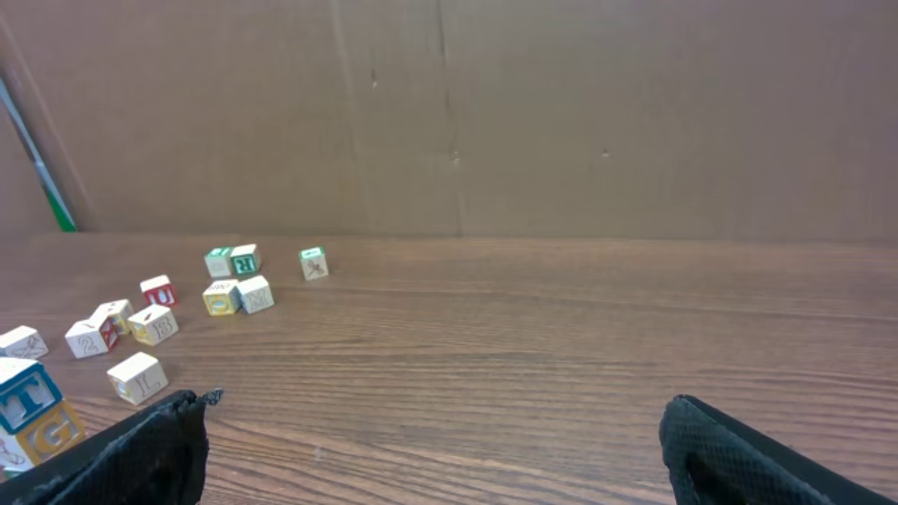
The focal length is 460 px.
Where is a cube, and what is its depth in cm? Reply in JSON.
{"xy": [138, 379], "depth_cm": 38.9}
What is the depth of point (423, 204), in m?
0.658
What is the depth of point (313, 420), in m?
0.356
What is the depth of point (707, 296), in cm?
45.2
